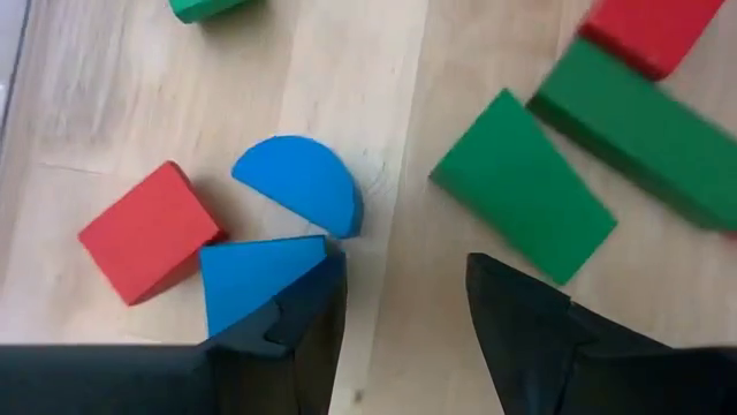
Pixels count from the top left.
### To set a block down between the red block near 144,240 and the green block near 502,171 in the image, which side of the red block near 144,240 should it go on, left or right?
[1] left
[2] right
[2] right

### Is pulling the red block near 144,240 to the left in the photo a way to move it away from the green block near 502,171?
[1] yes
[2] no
[1] yes

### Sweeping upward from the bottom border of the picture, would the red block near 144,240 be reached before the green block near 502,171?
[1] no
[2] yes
[2] yes

